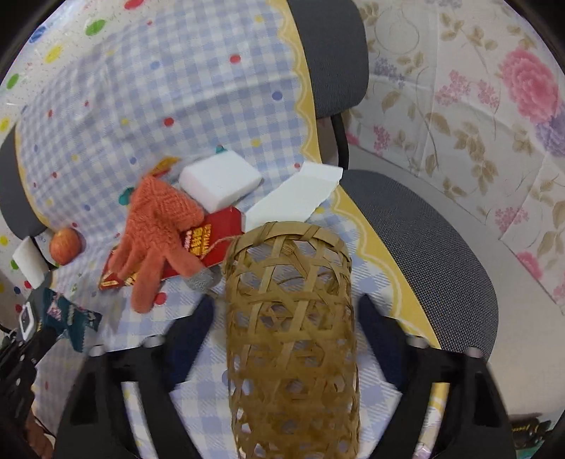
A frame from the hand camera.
(1) At what distance from the camera does the surface at (x=171, y=73) appear? Give it in mm. No need to be exact. Digits only.
Solution: 204
(2) At what distance from the camera does the surface at (x=120, y=270) appear? Give it in mm. No need to be exact. Digits only.
Solution: 194
(3) At what distance from the camera does the surface at (x=423, y=161) appear? Give it in mm. No need to be exact. Digits only.
Solution: 339
